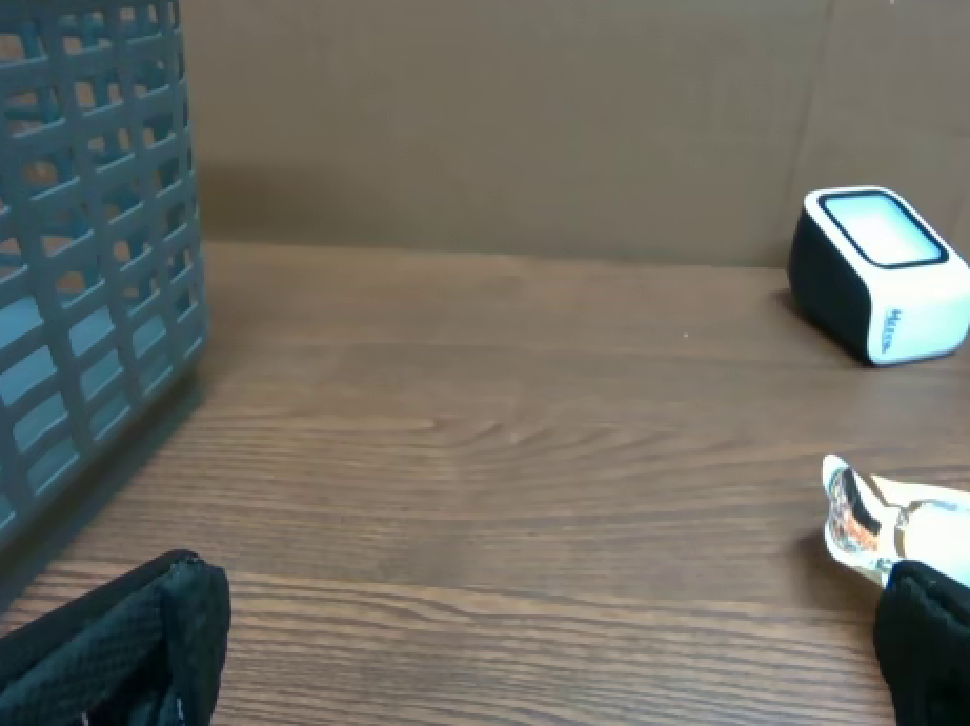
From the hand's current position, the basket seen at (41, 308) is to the left.
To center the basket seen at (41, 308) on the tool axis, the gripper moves 19.4 cm to the left and 2.8 cm down.
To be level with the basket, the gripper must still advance 17.0 cm.
